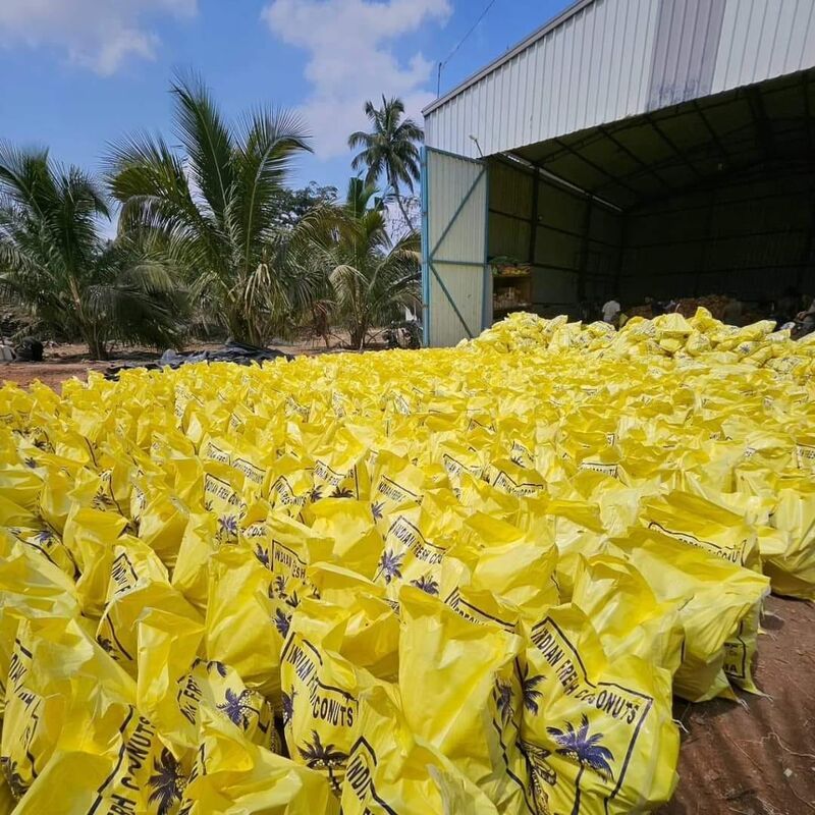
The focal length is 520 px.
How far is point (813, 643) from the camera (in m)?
1.641
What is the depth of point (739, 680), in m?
1.452
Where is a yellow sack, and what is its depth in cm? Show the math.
Location: (319, 690)
Endpoints: (311, 600), (337, 796)
Size in pixels = sqrt((337 - 311)^2 + (796 - 600)^2) = 198 px
Real size ≈ 39.8 cm
Depth = focal length * real size / size in pixels = 520 * 39.8 / 198 = 104.5 cm
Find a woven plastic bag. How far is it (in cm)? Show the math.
Location: (703, 609)
Endpoints: (656, 530), (748, 689)
Size in pixels = sqrt((748 - 656)^2 + (689 - 530)^2) = 184 px
Real size ≈ 48.5 cm
Depth = focal length * real size / size in pixels = 520 * 48.5 / 184 = 137.1 cm
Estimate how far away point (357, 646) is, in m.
1.173
